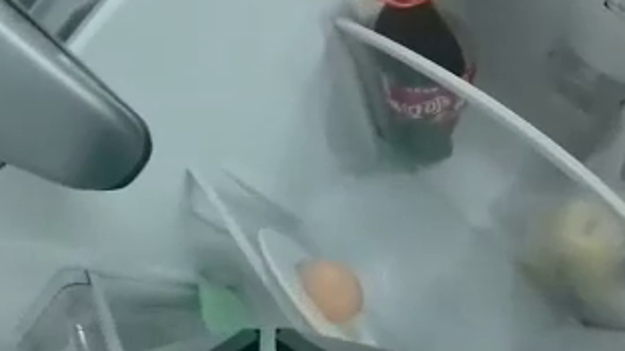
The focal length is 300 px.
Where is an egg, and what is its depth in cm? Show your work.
Location: (333, 287)
Endpoints: (313, 261), (355, 318)
Apparent size = √((355 − 313)² + (318 − 261)²) = 71 px
Real size ≈ 6.1 cm
Distance from the camera = focal length × real size / apparent size = 300 × 6.1 / 71 = 25.8 cm
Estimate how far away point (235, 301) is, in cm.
43.0
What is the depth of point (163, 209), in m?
0.315
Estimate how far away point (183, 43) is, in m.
0.205
